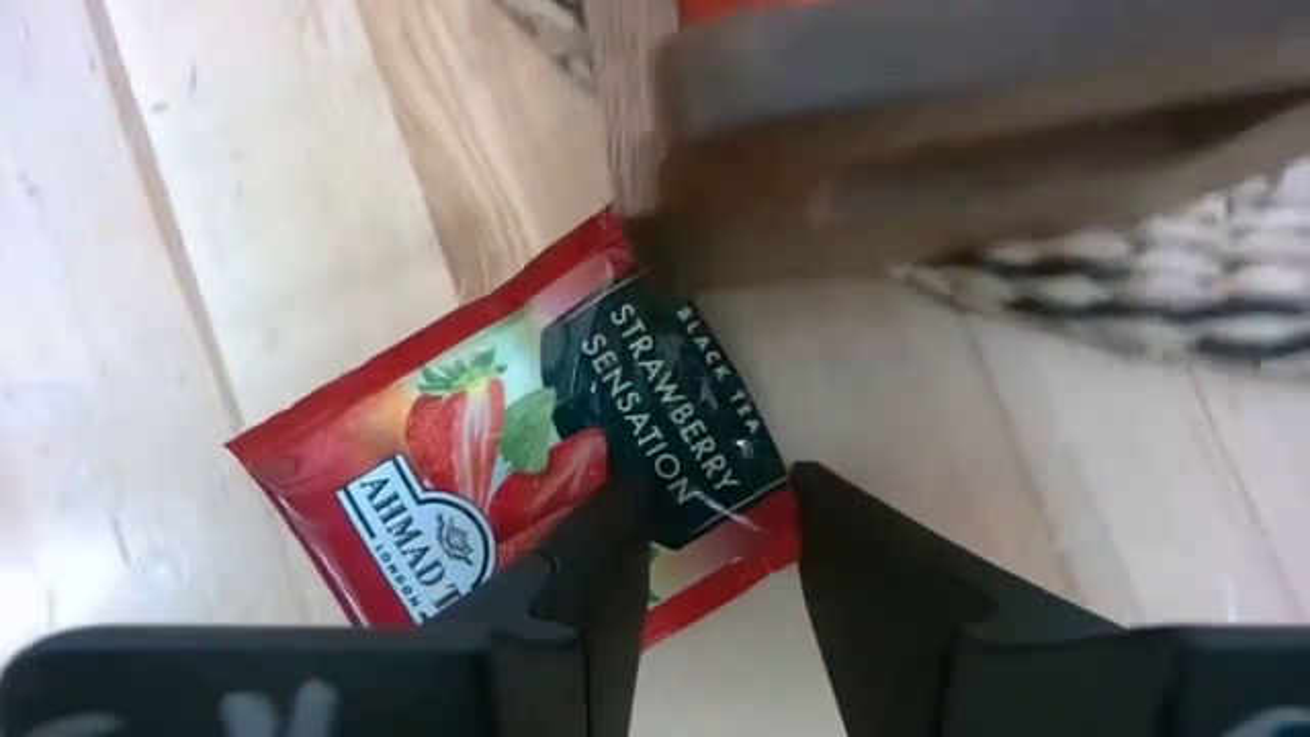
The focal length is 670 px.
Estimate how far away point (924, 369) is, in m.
0.097
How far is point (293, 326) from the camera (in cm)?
10.1
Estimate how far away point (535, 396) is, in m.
0.092
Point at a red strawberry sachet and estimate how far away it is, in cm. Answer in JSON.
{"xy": [565, 385], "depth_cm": 9.2}
